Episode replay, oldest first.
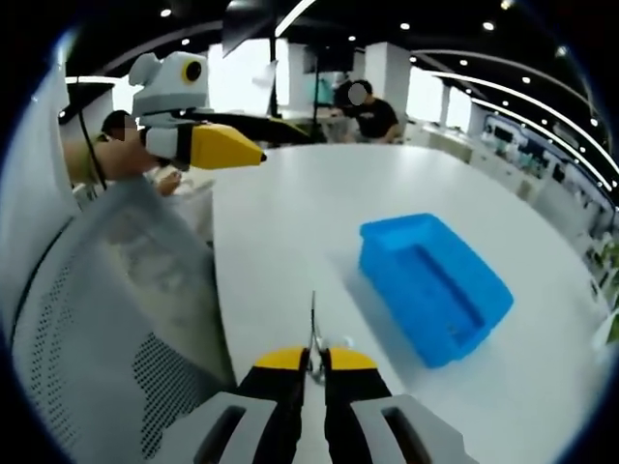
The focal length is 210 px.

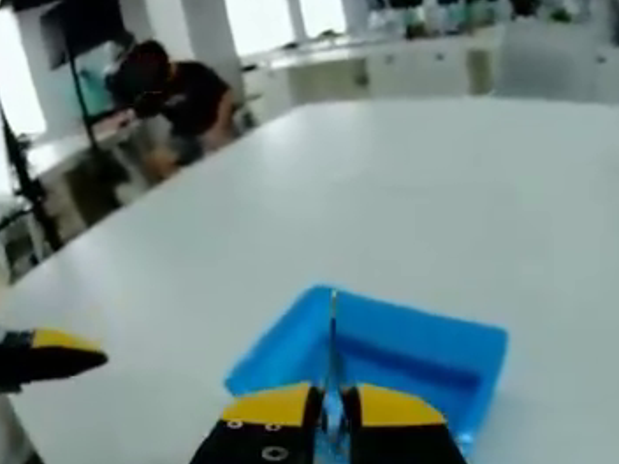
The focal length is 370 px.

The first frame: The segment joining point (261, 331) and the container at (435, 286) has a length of 206 mm.
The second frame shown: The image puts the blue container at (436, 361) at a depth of 273 mm.
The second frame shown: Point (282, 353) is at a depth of 289 mm.
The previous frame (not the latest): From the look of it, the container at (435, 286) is 218 mm from the camera.
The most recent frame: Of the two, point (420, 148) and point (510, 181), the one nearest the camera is point (510, 181).
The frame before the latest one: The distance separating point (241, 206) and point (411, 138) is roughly 3255 mm.
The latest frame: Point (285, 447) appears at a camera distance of 70 mm.
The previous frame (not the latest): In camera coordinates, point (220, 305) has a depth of 202 mm.
